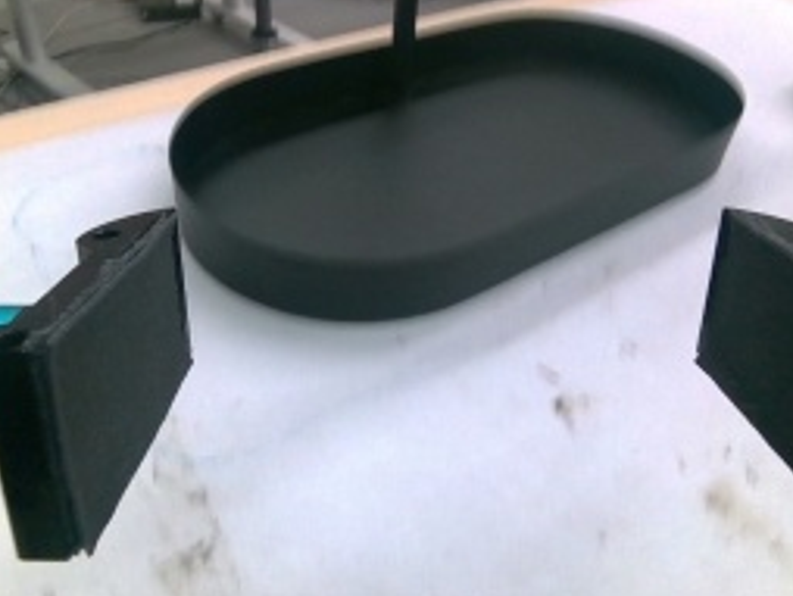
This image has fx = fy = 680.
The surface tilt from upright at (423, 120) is 89°.
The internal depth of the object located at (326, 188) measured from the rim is 2.8 centimeters.
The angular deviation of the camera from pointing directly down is 46°.
